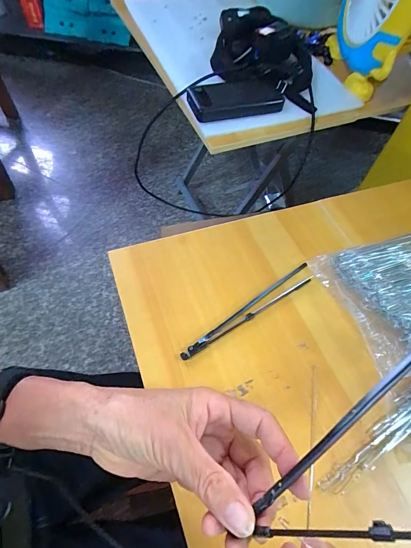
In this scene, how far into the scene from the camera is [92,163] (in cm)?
120.9

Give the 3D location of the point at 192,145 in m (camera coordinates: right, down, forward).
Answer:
(-0.052, -0.518, 1.307)

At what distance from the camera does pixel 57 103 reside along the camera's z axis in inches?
53.49

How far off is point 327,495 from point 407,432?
95mm

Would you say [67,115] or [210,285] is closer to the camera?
[210,285]

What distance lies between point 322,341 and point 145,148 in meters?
1.174

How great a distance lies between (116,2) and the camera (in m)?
0.737

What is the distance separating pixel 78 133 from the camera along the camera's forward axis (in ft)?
4.186

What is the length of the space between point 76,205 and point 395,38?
0.965m

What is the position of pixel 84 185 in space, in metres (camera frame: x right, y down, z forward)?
(-0.438, -0.320, 1.167)

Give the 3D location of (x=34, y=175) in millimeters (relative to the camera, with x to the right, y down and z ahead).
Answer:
(-623, -358, 1175)

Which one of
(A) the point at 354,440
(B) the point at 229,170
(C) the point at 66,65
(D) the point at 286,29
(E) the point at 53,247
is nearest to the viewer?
(A) the point at 354,440

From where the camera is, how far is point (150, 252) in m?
0.399

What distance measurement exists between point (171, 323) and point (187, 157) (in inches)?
41.14

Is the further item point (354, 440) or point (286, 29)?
point (286, 29)

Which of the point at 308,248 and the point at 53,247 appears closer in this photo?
the point at 308,248

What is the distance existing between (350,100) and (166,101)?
0.963 meters

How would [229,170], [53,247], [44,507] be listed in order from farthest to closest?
[229,170] → [53,247] → [44,507]

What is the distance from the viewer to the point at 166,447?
19.6 centimetres

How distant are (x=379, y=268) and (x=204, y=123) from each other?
348 mm

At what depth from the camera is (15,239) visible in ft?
3.328

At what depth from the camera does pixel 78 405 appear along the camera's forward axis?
0.728 feet

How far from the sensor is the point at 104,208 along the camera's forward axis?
43.82 inches
